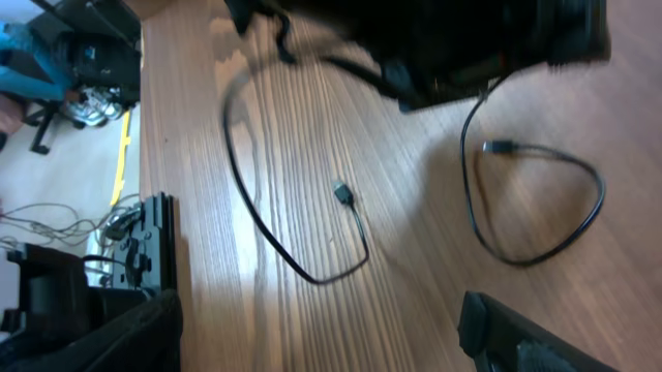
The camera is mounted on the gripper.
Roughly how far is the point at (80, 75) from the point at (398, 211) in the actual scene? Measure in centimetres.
approx. 216.8 centimetres
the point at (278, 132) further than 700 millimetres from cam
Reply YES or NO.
NO
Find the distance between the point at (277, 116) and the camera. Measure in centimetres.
approx. 40.6 centimetres
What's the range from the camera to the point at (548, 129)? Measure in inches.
approx. 11.3 inches
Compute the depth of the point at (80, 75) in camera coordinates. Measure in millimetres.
approx. 1821 millimetres
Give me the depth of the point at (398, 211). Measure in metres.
approx. 0.310 metres
